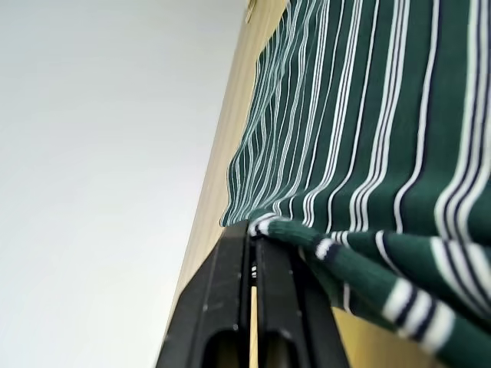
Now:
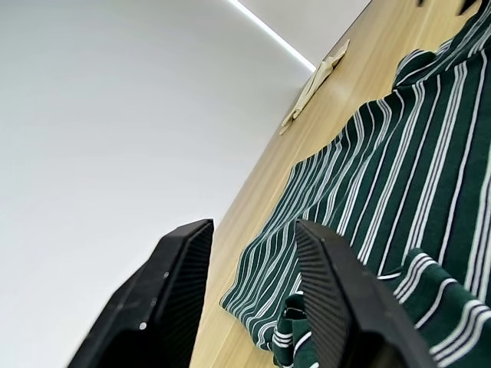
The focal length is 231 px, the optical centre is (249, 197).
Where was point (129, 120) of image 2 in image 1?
[70, 58]
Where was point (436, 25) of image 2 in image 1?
out of view
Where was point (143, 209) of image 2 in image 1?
[126, 154]
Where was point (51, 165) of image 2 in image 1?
[11, 132]
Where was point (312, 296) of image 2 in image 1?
on the gripper
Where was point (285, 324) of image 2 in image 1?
moved
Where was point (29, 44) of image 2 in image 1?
out of view
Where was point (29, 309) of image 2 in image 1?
[57, 273]
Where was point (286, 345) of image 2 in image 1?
moved
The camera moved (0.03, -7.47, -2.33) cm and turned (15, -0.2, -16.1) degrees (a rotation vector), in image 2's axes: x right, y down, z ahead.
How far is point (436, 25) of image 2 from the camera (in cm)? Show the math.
Match in image 1: out of view, so can't triangulate
Depth ~ 29.5 cm
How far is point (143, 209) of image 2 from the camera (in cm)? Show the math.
Match in image 1: (126, 154)
Lens distortion: small
Without the rotation = (126, 154) rotated by (-15, 0.2, 16.1) degrees = (139, 183)
Disparity in y = 183 - 209 = -26 px
Pixels from centre = 183 - 197 = -14 px
Depth = (focal length * move down - pixels from centre * move ahead) / disparity = (231 * (-7.47) - (-14) * (-2.33)) / (-26) = (-1725.57 - 32.62) / (-26) = -1758.19 / (-26) = 67.6 cm
